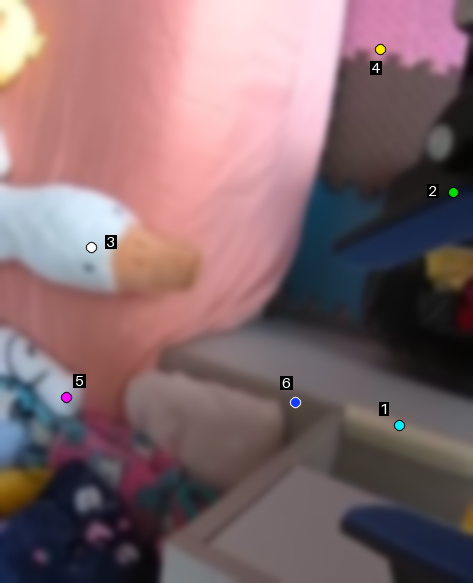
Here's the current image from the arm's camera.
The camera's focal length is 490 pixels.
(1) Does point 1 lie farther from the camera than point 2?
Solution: yep
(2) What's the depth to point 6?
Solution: ~597 mm
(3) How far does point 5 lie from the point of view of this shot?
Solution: ~674 mm
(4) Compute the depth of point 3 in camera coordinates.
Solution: ~581 mm
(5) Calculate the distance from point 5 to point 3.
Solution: ~239 mm
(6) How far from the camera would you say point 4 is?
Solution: ~889 mm
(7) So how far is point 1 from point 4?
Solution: ~761 mm
